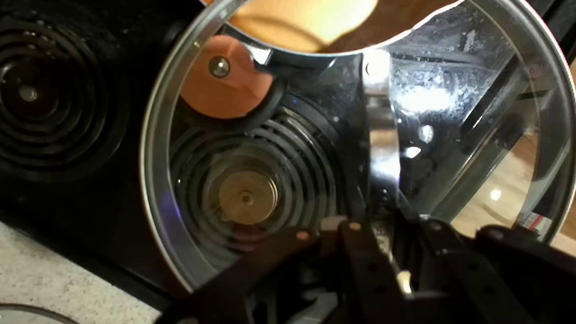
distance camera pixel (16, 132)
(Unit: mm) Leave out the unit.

400

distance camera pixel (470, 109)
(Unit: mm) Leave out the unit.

369

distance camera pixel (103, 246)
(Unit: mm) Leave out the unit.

417

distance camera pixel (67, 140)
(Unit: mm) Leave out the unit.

396

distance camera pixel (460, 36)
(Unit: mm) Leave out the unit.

359

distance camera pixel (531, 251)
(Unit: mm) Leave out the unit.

108

